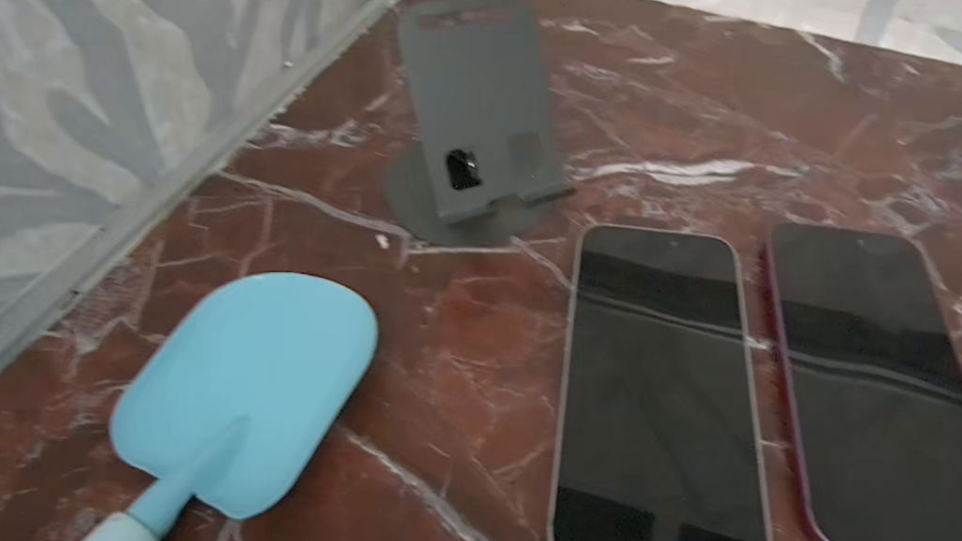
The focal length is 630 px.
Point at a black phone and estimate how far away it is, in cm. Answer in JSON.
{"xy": [657, 508], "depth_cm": 20.7}
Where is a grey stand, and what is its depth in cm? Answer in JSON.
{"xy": [476, 181], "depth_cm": 27.4}
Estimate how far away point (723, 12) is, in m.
0.463
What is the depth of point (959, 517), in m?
0.213
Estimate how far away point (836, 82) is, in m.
0.408
